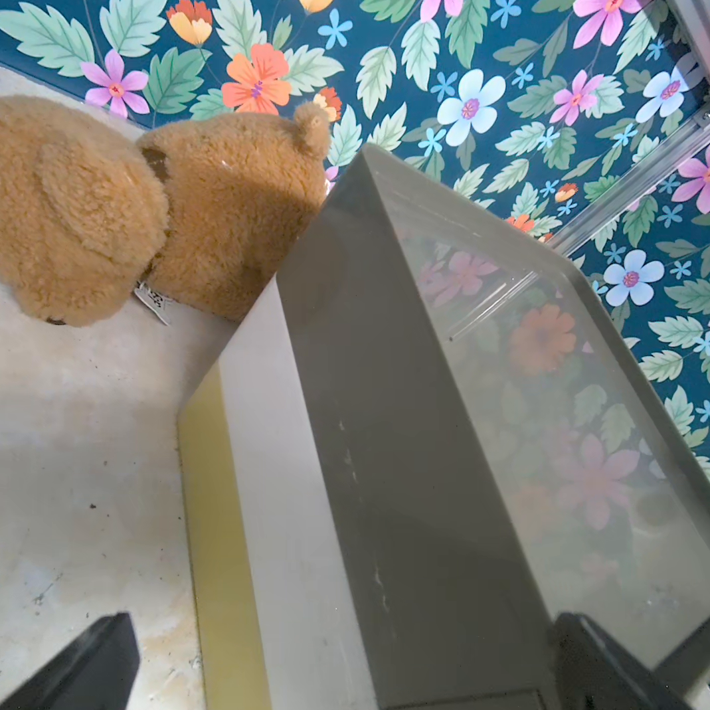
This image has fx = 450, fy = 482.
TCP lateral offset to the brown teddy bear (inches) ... left: 5.4
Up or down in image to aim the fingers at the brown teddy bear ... up
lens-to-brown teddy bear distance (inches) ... 8.9
